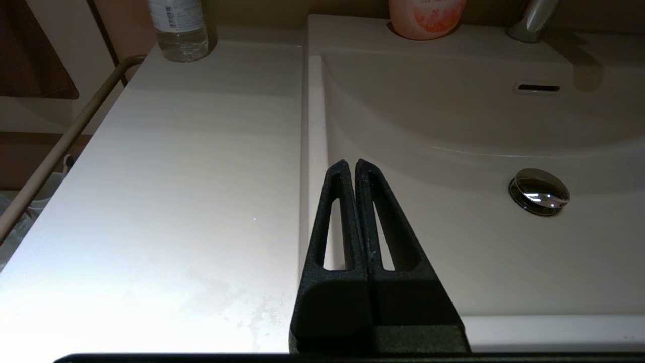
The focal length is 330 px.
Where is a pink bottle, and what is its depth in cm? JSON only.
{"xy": [424, 19], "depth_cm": 41.5}
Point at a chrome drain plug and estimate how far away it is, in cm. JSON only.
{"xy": [538, 190], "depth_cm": 42.3}
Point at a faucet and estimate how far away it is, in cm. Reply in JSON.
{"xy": [525, 32], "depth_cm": 45.3}
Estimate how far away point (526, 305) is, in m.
0.33
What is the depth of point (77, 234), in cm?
27.8
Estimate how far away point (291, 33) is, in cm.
50.9
